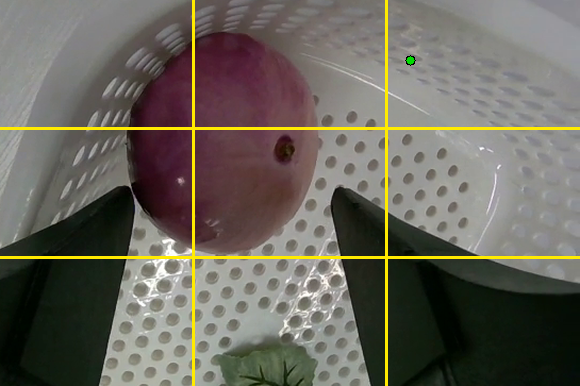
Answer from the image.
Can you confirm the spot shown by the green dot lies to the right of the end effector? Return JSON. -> {"answer": true}
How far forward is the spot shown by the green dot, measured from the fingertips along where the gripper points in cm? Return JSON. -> {"answer_cm": 4.7}
